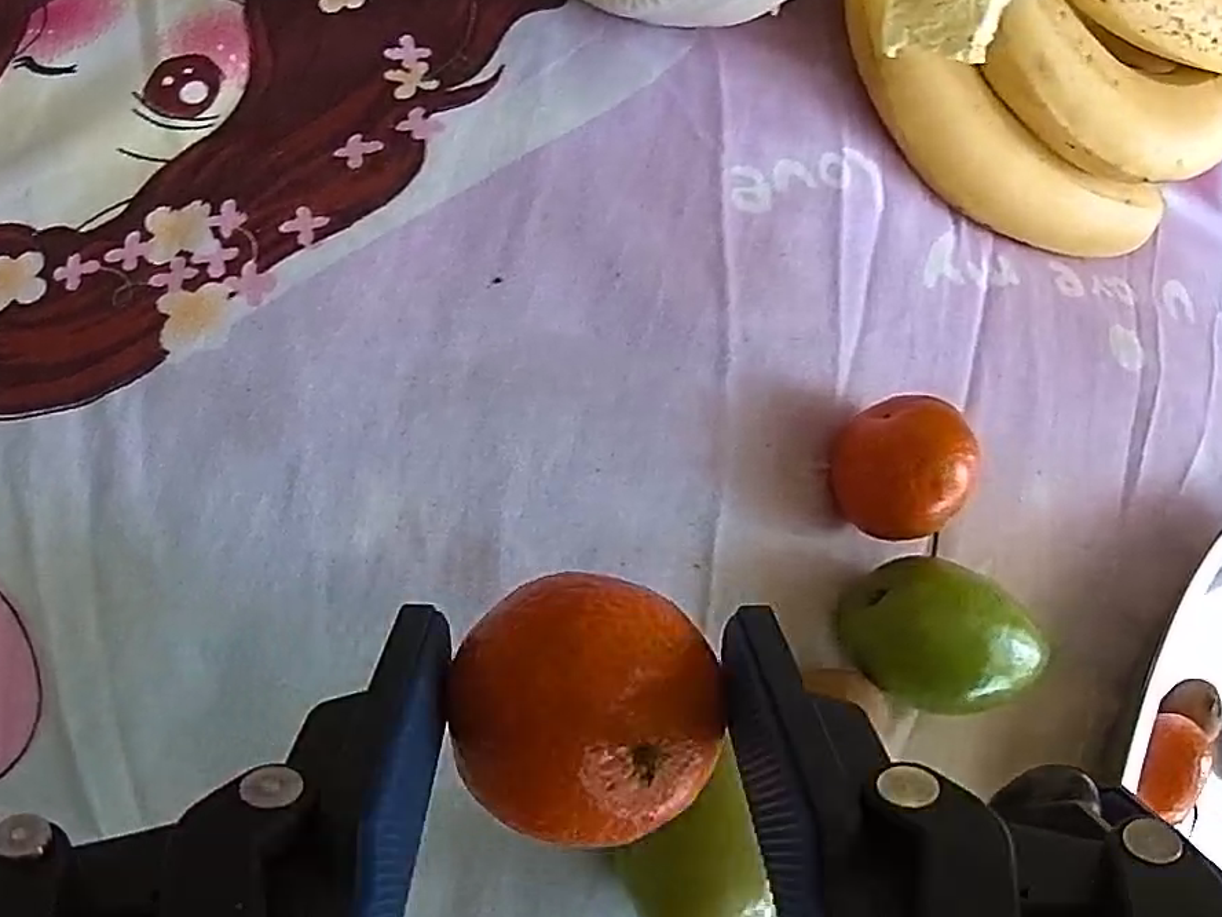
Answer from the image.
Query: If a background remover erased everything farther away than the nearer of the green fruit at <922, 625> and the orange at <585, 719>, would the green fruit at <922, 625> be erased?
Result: yes
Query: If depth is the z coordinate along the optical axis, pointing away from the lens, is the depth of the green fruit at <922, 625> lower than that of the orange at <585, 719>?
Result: no
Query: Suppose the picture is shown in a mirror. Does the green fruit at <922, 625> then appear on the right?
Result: no
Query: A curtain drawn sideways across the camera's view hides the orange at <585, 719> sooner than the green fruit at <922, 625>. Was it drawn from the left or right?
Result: left
